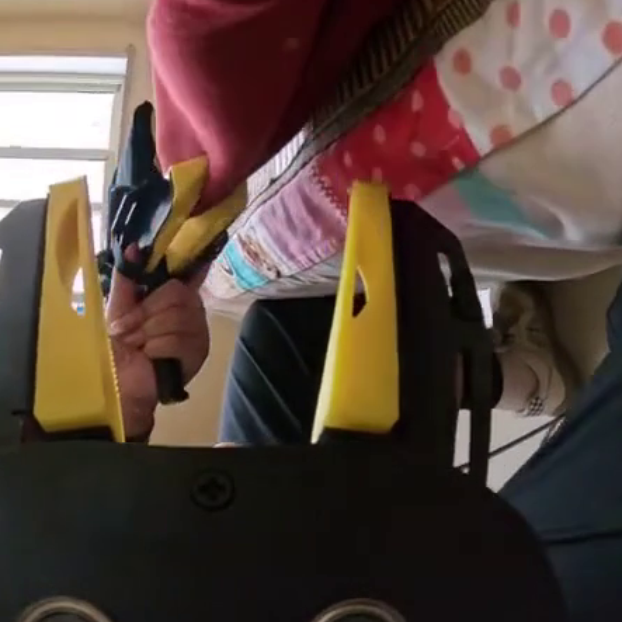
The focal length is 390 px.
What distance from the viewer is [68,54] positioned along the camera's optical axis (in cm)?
168.1

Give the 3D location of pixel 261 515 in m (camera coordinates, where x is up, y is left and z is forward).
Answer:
(-0.028, 0.005, 0.052)

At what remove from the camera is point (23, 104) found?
6.050 ft

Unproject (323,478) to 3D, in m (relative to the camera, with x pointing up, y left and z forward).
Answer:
(-0.024, -0.003, 0.057)

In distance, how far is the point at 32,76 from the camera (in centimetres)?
178.2

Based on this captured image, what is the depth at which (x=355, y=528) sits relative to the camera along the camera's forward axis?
5.3 cm

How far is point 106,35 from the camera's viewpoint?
1754 mm

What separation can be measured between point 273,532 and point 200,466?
1.4 cm

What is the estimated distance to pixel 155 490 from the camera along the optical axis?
0.166 feet

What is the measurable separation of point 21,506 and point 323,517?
4.1 cm

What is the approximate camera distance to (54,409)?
0.060m

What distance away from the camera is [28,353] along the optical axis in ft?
0.209

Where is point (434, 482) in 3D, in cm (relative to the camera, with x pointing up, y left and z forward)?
(-2.7, -2.0, 6.0)

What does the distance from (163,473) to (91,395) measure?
0.074 feet

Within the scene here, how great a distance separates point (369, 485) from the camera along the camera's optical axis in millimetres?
58
